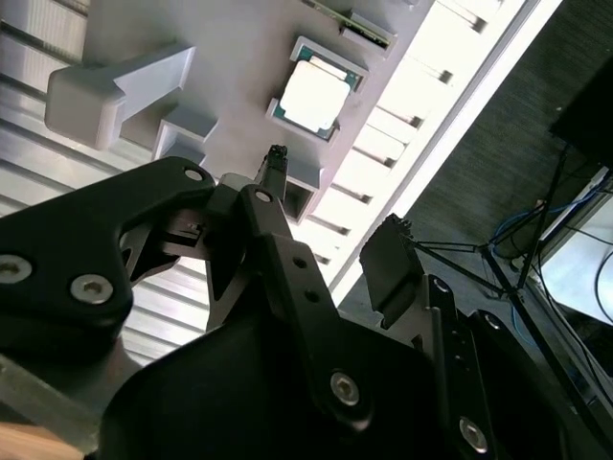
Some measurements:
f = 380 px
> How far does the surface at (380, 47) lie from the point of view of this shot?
0.25 metres
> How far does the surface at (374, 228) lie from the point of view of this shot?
0.37 metres
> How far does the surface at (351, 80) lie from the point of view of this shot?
0.28 metres
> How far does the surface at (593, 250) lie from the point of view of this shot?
1.20 metres
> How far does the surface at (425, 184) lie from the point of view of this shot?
0.34 metres
